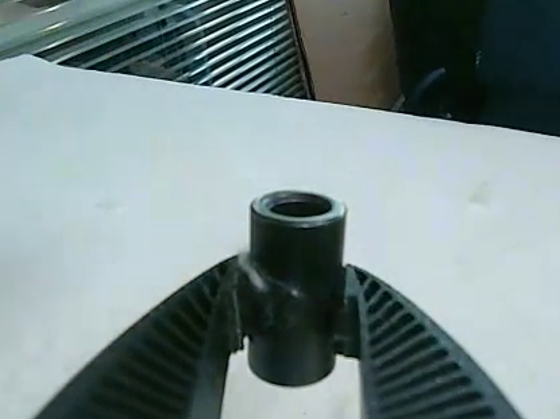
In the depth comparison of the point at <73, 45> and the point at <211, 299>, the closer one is the point at <211, 299>.
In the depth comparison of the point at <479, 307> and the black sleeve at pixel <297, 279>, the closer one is the black sleeve at pixel <297, 279>.
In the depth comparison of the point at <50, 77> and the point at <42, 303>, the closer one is the point at <42, 303>.
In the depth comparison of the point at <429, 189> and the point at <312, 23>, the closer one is the point at <429, 189>.
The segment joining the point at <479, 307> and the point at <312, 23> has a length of eighty-eight centimetres.
